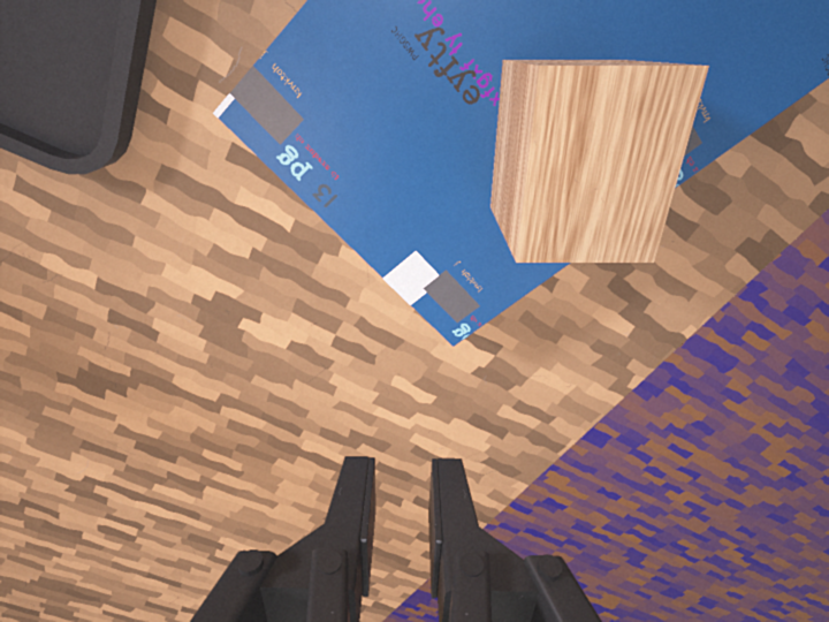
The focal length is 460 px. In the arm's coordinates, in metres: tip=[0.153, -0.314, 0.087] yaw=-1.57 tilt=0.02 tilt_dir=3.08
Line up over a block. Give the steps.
Block: pixel (590, 156)
Spot straight below the gripper: (408, 276)
Offset right in the image ≈ 0.054 m
Offset up in the image ≈ 0.072 m
Image right, in the arm's axes = (cos(yaw), sin(yaw)) = (cos(-1.57), sin(-1.57)) = (0.001, -1.000)
Image up, in the arm's axes = (-sin(yaw), cos(yaw)) = (1.000, 0.001)
Move = offset right × image right + offset up × image up = 0.054 × (0.001, -1.000) + 0.072 × (1.000, 0.001) = (0.072, -0.054) m
Target = tip + move = (0.153, -0.314) + (0.072, -0.054) = (0.225, -0.368) m
Length of the move = √(0.072² + (-0.054)²) = 0.090 m
Lined up already (within 0.02 m)? 0.090 ≥ 0.02, so no
